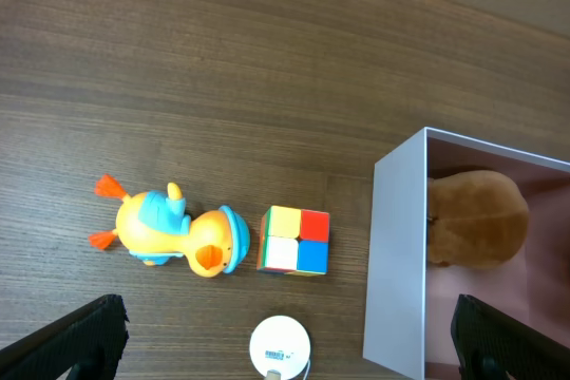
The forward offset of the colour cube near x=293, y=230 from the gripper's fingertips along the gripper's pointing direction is 16.1 cm.
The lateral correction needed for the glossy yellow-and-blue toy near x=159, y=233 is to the left.
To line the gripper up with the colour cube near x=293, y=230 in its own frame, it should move 0.3 cm to the right and 7.7 cm down.
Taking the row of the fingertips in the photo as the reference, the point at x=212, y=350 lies below it.
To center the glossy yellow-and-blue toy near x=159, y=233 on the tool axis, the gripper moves 9.6 cm to the left and 6.7 cm down.
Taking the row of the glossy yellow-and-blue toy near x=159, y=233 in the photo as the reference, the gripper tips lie below it.
